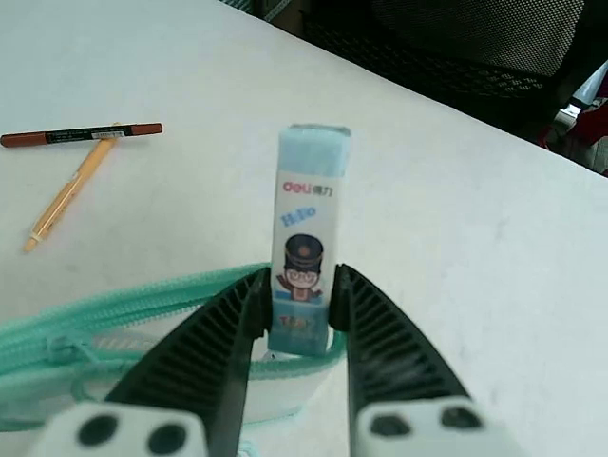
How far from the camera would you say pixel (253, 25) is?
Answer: 45.2 cm
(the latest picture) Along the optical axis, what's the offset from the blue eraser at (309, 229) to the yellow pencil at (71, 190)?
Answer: 21.0 cm
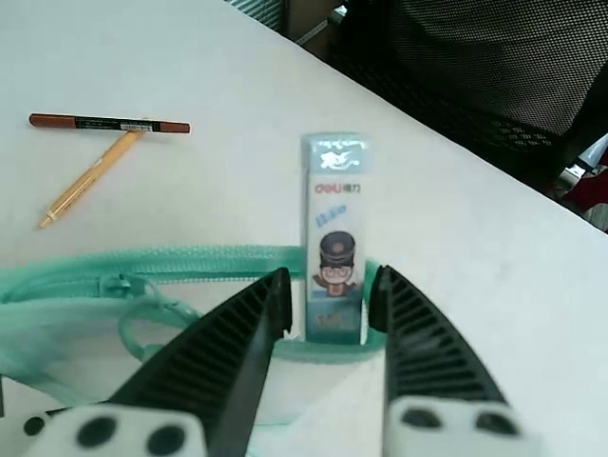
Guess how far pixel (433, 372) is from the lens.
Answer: 9.3 cm
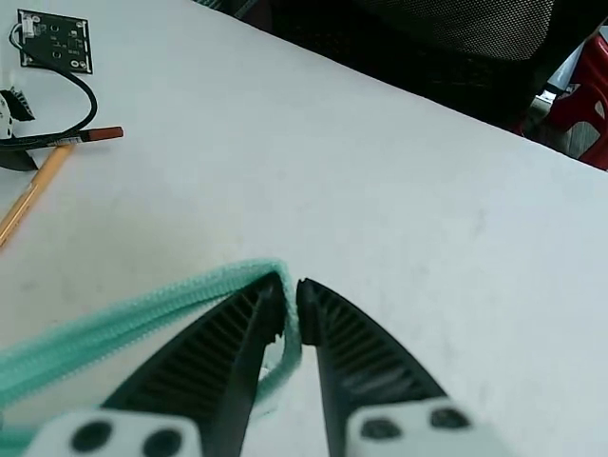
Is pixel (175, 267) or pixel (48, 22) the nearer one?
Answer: pixel (175, 267)
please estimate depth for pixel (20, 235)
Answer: 29.4 cm
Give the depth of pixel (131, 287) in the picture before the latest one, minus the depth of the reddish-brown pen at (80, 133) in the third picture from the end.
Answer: -19.7 cm
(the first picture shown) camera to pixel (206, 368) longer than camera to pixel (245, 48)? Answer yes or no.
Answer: no
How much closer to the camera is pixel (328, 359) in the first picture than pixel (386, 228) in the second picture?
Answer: 23.4 cm
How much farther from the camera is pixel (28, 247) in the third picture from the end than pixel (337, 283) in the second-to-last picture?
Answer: 18.4 cm
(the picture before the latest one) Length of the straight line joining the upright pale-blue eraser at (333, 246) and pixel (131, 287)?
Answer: 7.9 cm
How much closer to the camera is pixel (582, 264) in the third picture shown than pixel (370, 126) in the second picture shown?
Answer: 9.6 cm
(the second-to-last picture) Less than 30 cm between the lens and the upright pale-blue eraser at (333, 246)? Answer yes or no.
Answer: yes
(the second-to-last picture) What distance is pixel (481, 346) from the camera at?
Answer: 34.4 cm
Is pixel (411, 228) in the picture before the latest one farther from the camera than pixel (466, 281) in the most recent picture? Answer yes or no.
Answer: yes
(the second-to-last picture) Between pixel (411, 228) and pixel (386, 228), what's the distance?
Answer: 2.4 cm
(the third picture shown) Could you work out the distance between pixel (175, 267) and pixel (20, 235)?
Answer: 10.7 cm
